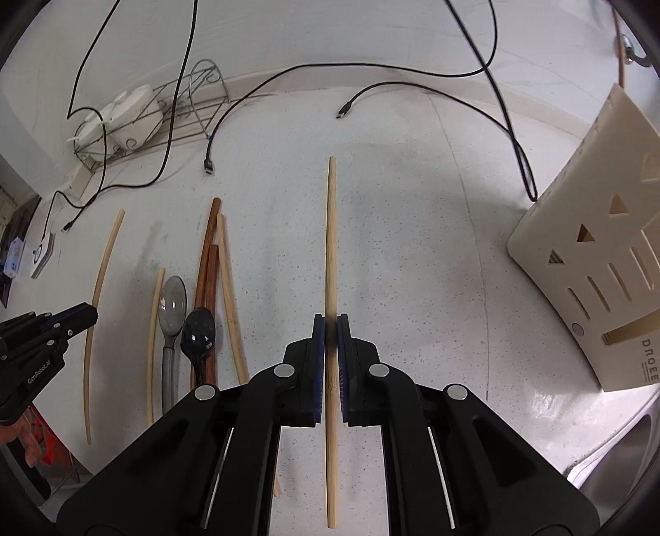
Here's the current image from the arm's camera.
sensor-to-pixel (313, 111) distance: 0.27 m
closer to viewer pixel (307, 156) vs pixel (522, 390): pixel (522, 390)
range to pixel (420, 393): 0.07 m
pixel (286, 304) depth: 0.18 m
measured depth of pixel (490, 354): 0.15 m
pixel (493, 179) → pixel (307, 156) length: 0.20 m
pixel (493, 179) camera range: 0.21 m
